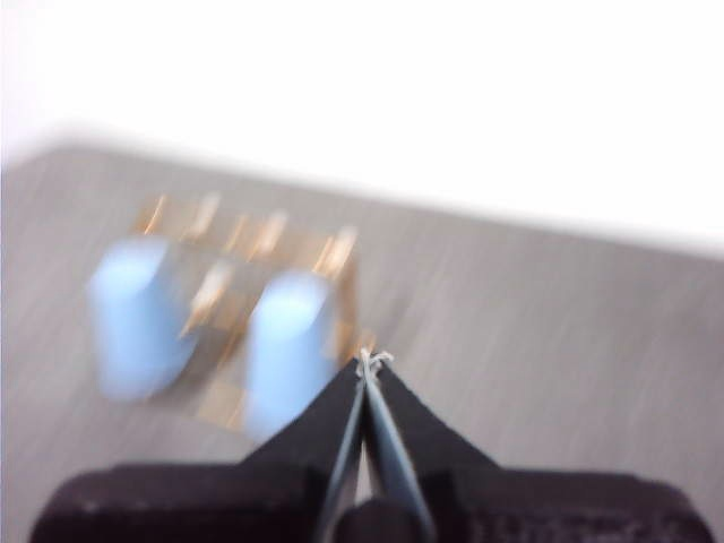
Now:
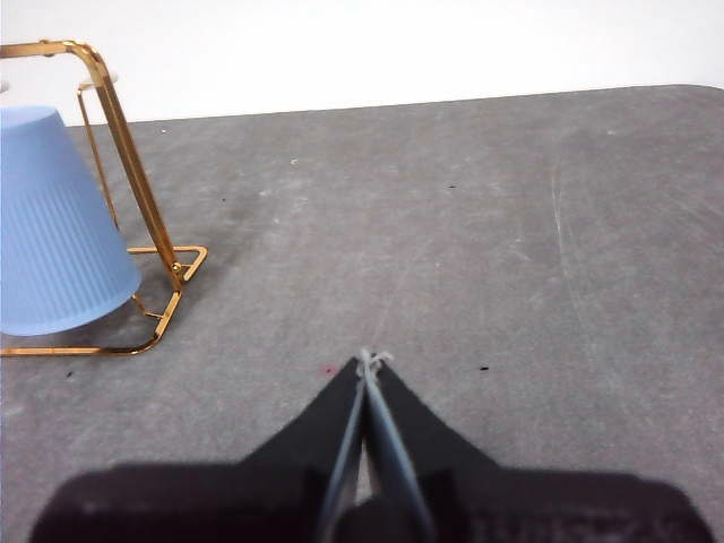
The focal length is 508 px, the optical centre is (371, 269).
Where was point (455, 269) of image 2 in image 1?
[549, 427]
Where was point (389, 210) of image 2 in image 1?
[512, 347]
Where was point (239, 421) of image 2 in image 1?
hidden
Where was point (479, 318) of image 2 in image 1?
hidden
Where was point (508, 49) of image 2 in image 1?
[657, 192]
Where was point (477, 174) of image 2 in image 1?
[592, 327]
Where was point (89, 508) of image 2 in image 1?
on the gripper
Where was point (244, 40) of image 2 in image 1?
[429, 136]
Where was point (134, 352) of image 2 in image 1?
hidden
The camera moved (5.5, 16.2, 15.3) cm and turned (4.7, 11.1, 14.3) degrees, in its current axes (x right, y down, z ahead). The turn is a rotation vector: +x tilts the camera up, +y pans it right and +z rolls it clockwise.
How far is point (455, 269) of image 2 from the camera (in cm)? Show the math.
Match in image 1: (549, 427)
Lens distortion: small
With the camera's turn undone = (549, 427) rotated by (-4.7, -11.1, -14.3) degrees = (485, 428)
Shift in y = 428 - 269 = 159 px
Pixels from centre = 428 - 269 = 159 px
Depth = (focal length × move down - pixels from centre × move ahead) / shift = (508 × 16.2 - 159 × 15.3) / 159 = (8229.6 - 2432.7) / 159 = 5796.9 / 159 = 36.5 cm
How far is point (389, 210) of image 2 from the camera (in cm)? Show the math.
Match in image 1: (512, 347)
Lens distortion: small
With the camera's turn undone = (512, 347) rotated by (-4.7, -11.1, -14.3) degrees = (432, 362)
Shift in y = 362 - 210 = 152 px
Pixels from centre = 362 - 269 = 93 px
Depth = (focal length × move down - pixels from centre × move ahead) / shift = (508 × 16.2 - 93 × 15.3) / 152 = (8229.6 - 1422.9) / 152 = 6806.7 / 152 = 44.8 cm
